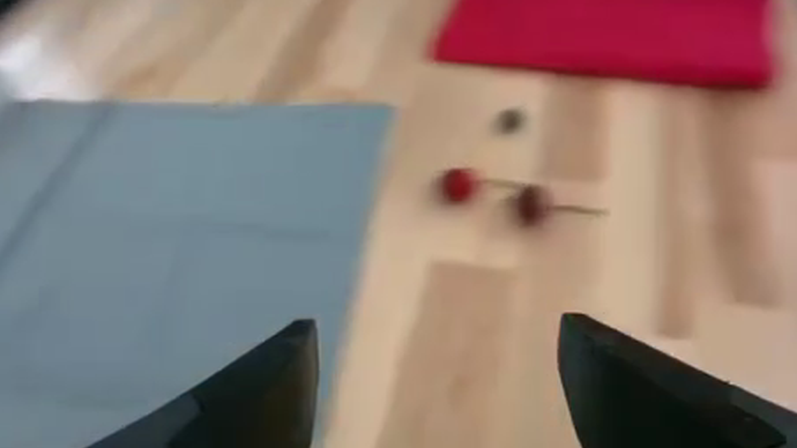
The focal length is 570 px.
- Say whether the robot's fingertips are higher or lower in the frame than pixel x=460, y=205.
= lower
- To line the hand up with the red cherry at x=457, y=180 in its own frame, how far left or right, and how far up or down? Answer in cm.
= right: 3.3, then down: 2.6
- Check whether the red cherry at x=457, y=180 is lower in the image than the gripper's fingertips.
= no
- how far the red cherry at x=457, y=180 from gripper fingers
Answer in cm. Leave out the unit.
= 23.8
